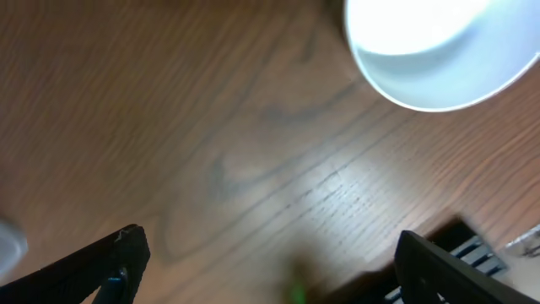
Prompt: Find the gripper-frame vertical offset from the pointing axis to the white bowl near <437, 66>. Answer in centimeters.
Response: Up: 4.6 cm.

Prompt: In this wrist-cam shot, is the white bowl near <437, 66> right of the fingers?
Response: Yes.

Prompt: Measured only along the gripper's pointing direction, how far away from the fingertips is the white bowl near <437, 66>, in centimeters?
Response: Approximately 12.8 cm.

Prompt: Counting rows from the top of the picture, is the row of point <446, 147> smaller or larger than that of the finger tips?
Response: Smaller.

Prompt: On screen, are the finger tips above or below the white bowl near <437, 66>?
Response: Below.

